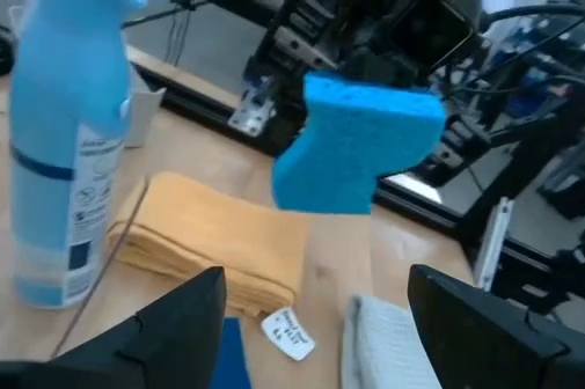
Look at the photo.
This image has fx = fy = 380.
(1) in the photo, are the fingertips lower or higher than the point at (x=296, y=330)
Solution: higher
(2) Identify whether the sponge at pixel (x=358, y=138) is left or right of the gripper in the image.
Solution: right
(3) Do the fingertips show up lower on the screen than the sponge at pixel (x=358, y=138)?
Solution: yes
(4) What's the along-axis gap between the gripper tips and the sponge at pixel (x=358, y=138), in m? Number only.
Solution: 0.092
